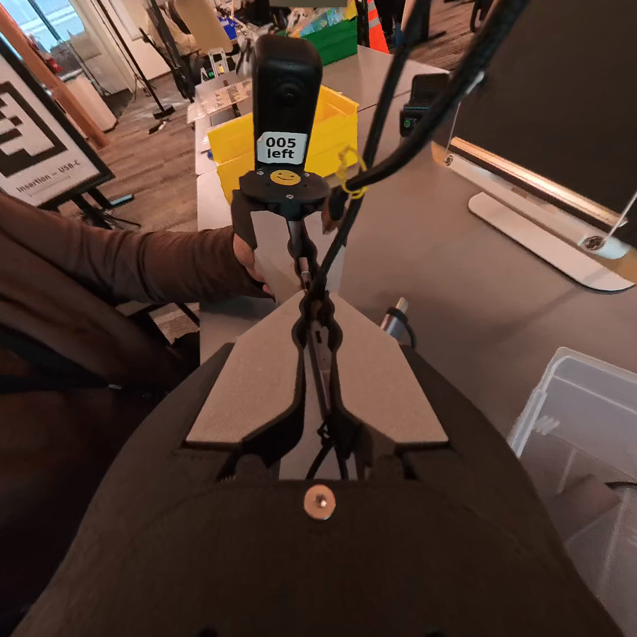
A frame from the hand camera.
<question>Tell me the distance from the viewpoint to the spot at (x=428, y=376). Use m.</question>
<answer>Close to 0.08 meters.</answer>
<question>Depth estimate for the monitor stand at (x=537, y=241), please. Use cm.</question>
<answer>I'd say 34 centimeters.</answer>
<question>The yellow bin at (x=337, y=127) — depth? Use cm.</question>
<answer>50 centimeters or so.</answer>
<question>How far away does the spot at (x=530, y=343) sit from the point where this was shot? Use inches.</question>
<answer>Close to 11 inches.</answer>
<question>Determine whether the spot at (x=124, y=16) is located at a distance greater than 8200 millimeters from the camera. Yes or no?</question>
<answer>No.</answer>
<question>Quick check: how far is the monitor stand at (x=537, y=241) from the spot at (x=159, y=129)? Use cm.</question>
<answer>It comes to 539 centimeters.</answer>
